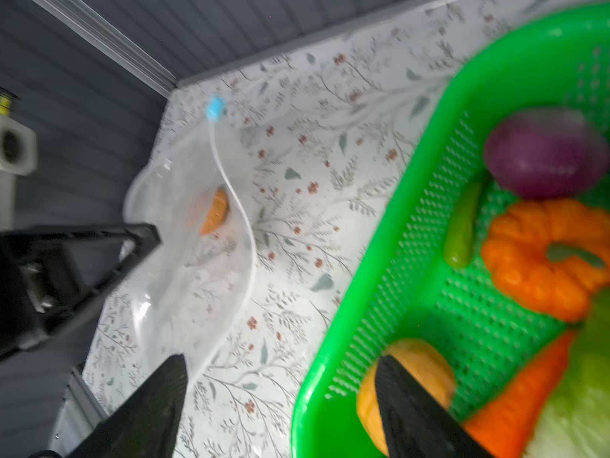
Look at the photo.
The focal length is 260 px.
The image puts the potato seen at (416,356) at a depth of two hundred nineteen millimetres.
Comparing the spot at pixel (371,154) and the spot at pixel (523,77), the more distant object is the spot at pixel (371,154).
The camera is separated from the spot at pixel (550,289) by one hundred eighty-seven millimetres.
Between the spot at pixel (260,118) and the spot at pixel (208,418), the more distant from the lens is the spot at pixel (260,118).
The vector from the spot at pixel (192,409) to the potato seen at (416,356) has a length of three hundred forty-eight millimetres.
